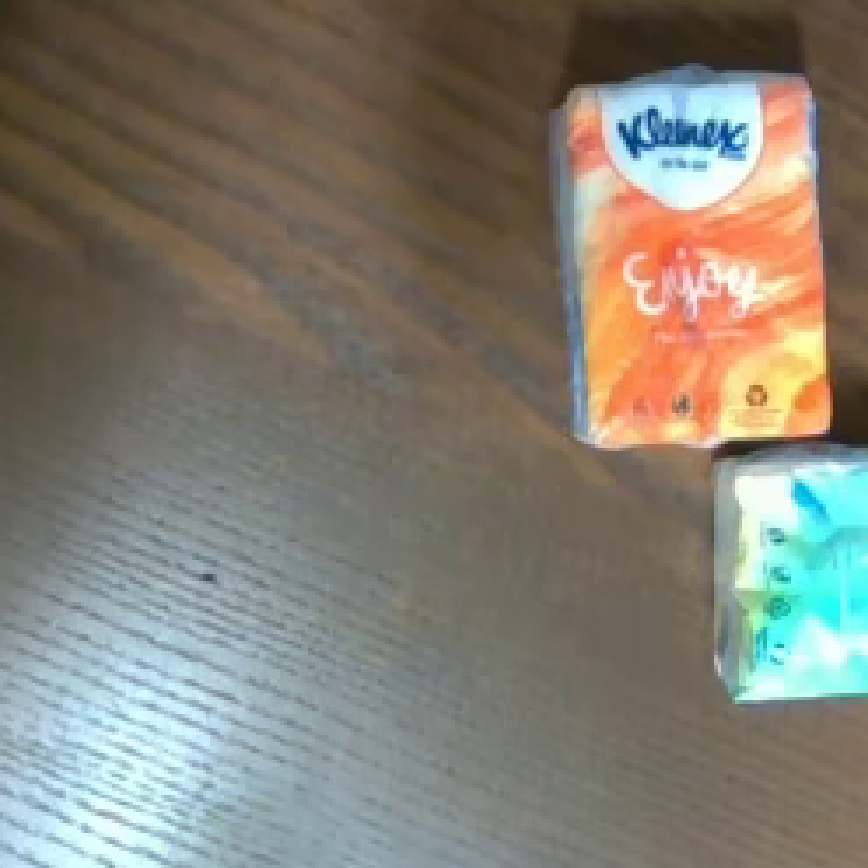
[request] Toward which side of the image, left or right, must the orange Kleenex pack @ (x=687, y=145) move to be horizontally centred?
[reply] left
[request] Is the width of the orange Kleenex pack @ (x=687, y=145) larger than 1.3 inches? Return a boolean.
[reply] true
